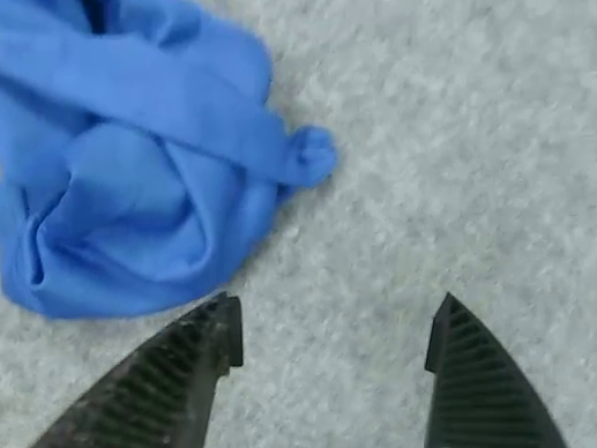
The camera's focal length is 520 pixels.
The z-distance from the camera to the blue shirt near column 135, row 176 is 0.212 meters.
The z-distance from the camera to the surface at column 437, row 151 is 0.295 meters.
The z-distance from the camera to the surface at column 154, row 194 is 0.216 meters.
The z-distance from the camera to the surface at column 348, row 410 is 0.284 meters.
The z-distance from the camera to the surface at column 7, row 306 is 0.237 meters.
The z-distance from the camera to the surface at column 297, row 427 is 0.277 meters.
